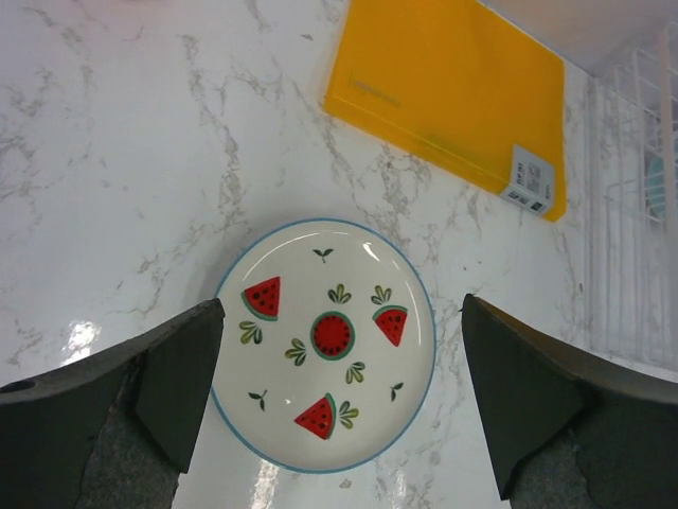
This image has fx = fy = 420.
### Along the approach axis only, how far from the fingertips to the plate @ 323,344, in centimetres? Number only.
8.8

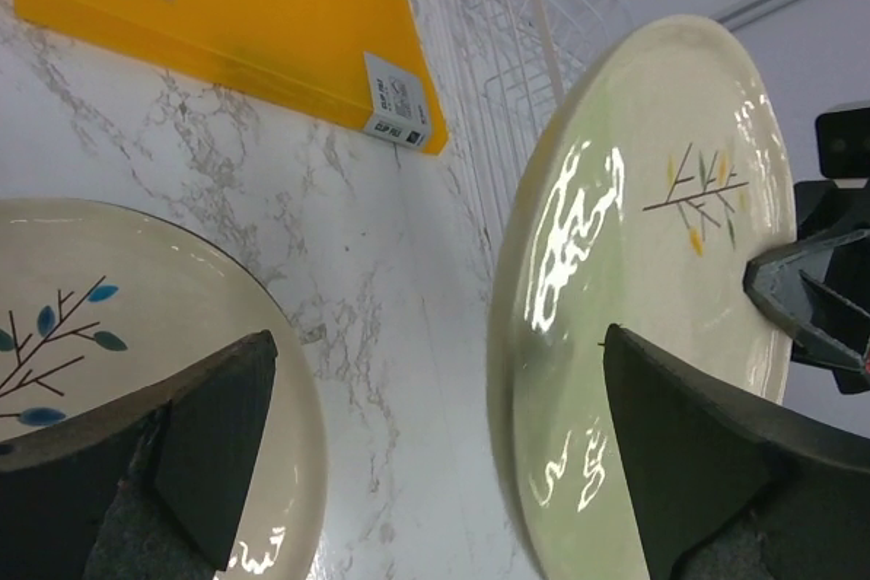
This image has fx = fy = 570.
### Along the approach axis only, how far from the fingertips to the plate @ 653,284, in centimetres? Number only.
3.6

